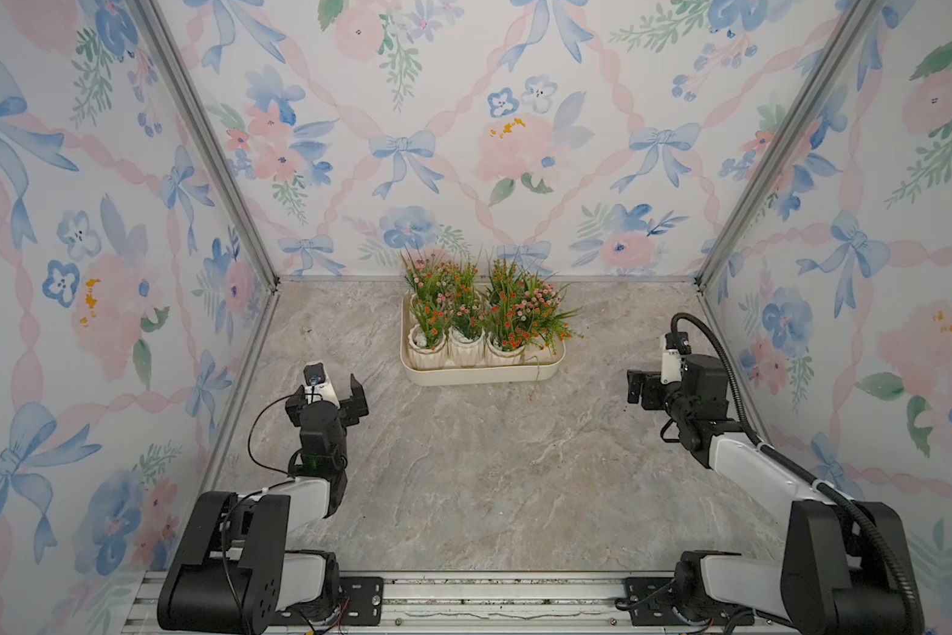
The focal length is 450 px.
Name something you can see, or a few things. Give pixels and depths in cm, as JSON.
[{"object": "pink gypsophila in white pot", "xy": [426, 277], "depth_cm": 100.1}, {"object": "pink gypsophila pot", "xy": [468, 334], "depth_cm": 103.1}]
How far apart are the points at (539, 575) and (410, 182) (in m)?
0.846
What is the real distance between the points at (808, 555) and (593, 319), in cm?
76.0
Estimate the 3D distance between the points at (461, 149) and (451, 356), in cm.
45.9
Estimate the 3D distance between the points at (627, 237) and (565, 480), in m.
0.641
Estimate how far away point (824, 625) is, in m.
0.420
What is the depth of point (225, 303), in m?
1.056
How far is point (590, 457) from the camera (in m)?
0.921
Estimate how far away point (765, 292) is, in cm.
104.0
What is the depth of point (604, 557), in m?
0.805
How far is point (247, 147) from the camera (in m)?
0.978
